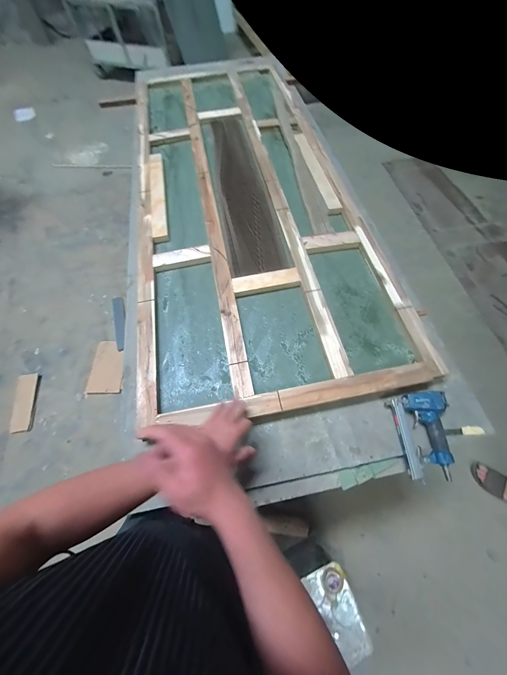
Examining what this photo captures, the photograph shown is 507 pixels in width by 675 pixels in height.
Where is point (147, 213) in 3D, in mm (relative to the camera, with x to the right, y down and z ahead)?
(-415, -484, 980)

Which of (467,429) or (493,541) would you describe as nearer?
(467,429)

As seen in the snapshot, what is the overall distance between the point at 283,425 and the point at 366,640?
755 mm

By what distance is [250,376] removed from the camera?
673 millimetres

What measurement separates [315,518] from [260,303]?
1096mm

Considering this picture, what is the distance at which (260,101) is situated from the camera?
1546 millimetres

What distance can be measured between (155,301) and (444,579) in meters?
1.794

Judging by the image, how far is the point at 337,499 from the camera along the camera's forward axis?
48.59 inches

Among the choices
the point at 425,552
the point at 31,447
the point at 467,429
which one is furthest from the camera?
the point at 31,447

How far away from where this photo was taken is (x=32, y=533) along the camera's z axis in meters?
0.282

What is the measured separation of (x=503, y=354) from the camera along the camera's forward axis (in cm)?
162.9

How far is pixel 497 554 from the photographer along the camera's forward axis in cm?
113.9

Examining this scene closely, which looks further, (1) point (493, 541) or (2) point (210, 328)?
(1) point (493, 541)

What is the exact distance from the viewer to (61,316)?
1.711 meters

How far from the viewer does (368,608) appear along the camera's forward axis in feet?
3.428

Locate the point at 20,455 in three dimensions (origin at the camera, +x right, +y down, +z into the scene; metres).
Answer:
(-1.307, 0.665, 1.413)

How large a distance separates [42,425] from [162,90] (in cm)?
205.7

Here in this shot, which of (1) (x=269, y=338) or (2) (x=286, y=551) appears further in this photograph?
(2) (x=286, y=551)

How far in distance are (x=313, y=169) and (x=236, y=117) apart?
54.7 cm

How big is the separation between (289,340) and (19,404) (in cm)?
169.4

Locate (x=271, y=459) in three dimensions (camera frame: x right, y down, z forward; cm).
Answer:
(4.5, 30.4, 62.6)

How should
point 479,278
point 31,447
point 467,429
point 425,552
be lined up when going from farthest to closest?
point 479,278
point 31,447
point 425,552
point 467,429

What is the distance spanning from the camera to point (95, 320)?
171.6 cm
